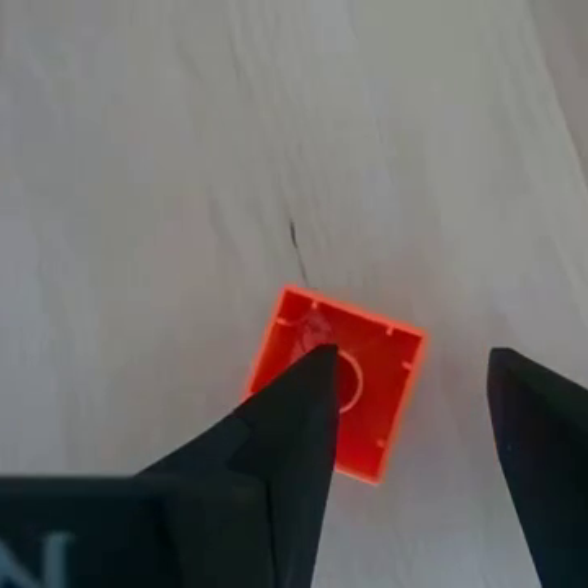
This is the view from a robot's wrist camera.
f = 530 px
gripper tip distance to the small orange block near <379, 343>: 1.5 centimetres
